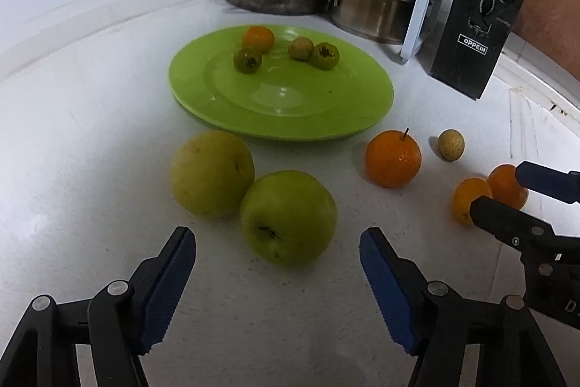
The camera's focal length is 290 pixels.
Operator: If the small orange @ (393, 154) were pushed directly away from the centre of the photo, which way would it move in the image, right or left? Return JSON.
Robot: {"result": "right"}
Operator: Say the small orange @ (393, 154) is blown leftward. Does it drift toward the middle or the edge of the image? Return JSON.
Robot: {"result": "the middle"}
